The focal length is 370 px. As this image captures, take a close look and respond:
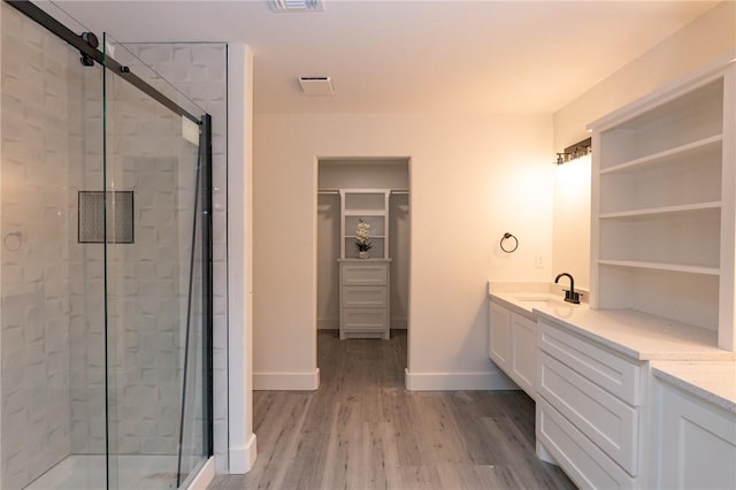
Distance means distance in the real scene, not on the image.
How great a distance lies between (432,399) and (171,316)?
2.15 m

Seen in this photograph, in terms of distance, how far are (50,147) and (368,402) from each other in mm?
2694

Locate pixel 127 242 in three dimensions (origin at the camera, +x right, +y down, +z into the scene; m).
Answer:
(-1.23, -0.01, 1.91)

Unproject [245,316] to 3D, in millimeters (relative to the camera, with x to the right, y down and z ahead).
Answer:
(-712, 418, 2166)

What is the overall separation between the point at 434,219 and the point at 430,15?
5.74 feet

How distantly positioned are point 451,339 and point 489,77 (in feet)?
6.99

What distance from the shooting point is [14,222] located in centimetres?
171

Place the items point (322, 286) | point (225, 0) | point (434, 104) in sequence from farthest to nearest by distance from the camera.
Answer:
point (322, 286) → point (434, 104) → point (225, 0)

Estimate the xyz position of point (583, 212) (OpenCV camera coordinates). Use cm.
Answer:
(164, -25, 284)

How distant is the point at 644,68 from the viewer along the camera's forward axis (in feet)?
7.13

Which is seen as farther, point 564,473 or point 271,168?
point 271,168

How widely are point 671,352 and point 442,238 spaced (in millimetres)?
2010

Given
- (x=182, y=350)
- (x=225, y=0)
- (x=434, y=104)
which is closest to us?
(x=225, y=0)

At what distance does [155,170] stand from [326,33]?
1.17 meters

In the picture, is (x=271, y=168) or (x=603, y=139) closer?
(x=603, y=139)

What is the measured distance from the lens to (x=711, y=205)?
1507 millimetres

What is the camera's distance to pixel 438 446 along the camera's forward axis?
7.92 ft

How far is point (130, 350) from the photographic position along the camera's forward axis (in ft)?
6.42

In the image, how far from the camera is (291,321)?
10.8 ft

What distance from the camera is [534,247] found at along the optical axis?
3.30 m

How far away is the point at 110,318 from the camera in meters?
1.92

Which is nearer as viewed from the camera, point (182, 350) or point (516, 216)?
point (182, 350)

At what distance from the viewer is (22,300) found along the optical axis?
1.80 metres
